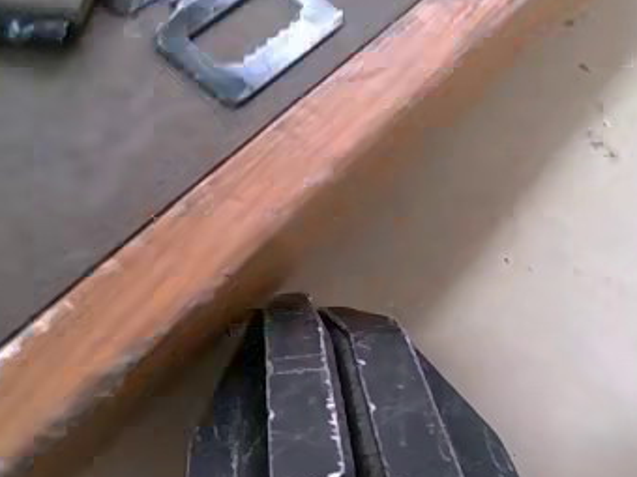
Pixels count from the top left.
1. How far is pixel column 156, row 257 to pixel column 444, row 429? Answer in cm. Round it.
3
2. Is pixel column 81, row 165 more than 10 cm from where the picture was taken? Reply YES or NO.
NO
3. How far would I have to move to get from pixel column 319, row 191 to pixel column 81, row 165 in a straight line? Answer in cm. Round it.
3
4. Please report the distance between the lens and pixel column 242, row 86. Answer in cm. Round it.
9
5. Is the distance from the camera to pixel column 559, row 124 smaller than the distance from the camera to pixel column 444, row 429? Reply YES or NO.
NO
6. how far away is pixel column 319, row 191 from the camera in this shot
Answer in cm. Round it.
9
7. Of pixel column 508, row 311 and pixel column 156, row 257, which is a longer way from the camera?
pixel column 508, row 311
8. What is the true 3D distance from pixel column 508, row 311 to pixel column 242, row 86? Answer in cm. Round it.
5
